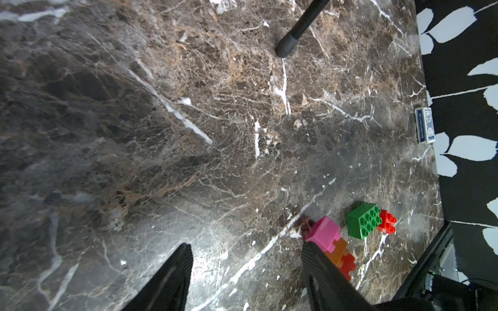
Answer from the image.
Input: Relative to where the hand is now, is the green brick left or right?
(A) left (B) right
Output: B
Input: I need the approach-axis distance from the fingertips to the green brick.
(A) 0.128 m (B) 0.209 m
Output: A
